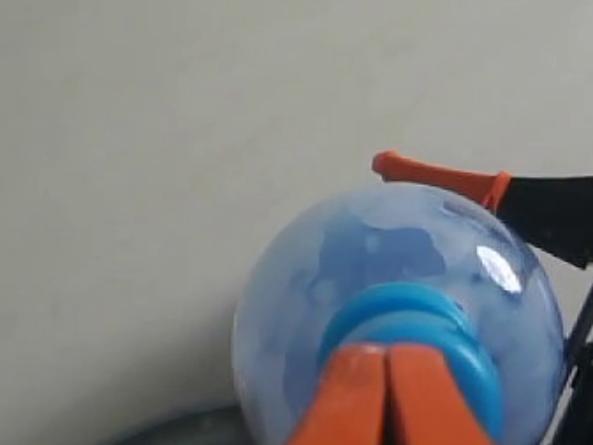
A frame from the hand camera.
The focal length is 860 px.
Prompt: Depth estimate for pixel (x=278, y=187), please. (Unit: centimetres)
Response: Approximately 40.4 centimetres.

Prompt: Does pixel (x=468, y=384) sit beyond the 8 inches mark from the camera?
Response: No.

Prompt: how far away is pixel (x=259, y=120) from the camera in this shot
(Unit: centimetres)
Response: The depth is 41.3 centimetres.

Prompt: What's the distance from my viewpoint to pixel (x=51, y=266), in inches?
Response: I'd estimate 15.2 inches.

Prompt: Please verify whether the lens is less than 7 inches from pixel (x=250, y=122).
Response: No.

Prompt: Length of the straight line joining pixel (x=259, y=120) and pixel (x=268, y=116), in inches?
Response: Approximately 0.2 inches.

